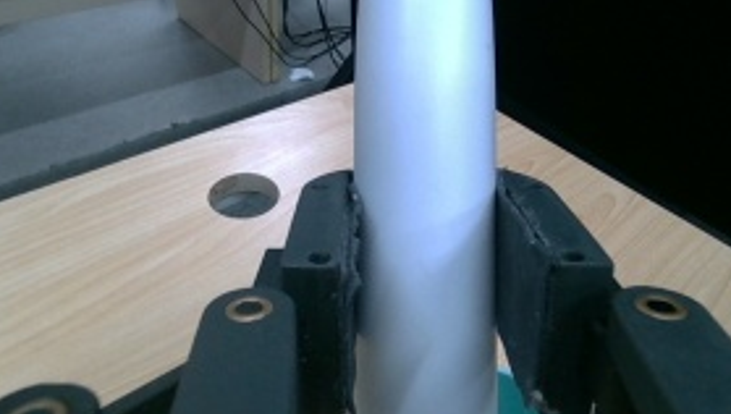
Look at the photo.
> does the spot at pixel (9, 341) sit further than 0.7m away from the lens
No
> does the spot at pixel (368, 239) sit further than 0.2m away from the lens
No
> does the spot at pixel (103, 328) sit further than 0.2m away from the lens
Yes
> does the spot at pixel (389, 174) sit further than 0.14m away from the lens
No
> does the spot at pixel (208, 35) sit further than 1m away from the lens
Yes
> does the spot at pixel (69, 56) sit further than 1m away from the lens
Yes
